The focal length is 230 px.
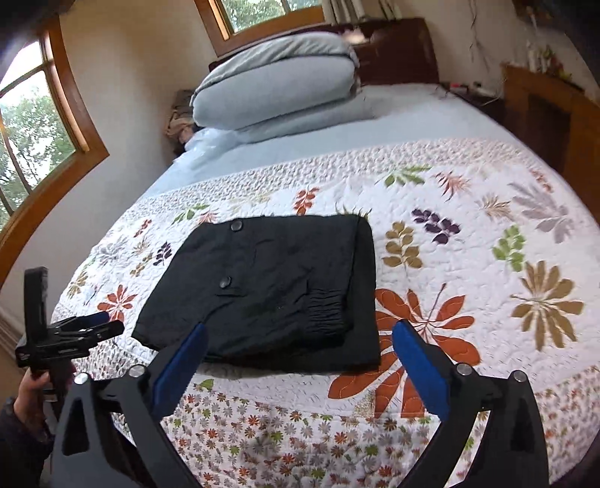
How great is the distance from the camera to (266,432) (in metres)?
0.19

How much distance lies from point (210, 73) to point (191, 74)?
1345 mm

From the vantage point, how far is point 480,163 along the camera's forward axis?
0.37 meters

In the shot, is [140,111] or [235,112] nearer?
[235,112]

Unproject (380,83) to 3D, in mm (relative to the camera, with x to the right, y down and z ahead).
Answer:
(611, -1303, 1293)

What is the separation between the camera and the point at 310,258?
233 mm

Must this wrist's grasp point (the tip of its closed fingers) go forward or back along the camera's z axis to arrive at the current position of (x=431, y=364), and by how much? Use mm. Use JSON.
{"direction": "back", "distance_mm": 56}

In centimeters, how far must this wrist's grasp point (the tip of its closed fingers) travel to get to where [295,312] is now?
7.6

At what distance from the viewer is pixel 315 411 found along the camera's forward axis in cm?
19.2

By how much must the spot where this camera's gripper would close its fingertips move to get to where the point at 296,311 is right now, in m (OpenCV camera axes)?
(-0.003, 0.014, 0.075)

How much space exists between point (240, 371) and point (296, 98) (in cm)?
86.2

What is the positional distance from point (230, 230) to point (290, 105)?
687mm

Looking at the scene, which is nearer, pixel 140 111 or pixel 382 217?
pixel 382 217

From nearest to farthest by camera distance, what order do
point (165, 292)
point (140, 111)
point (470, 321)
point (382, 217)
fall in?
point (470, 321) < point (165, 292) < point (382, 217) < point (140, 111)

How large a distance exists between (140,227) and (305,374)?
0.79 m

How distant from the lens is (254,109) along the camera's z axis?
0.76 m

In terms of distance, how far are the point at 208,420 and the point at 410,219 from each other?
396mm

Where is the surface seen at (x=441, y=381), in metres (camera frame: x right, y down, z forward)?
(0.053, 0.047, 0.064)

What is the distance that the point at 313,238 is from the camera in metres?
0.25

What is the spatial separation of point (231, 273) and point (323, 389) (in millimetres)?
165

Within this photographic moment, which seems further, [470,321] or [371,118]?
[371,118]

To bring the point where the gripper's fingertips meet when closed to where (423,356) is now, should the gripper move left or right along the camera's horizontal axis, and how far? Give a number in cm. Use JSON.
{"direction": "right", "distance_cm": 5.2}

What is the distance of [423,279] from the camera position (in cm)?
25.0

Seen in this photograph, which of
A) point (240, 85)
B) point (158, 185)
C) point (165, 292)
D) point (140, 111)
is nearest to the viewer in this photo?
point (165, 292)

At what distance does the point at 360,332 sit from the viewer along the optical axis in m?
0.19

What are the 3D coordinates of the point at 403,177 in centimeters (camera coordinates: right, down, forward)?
(21.2, -15.9, 41.4)

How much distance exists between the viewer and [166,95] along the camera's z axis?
5.361ft
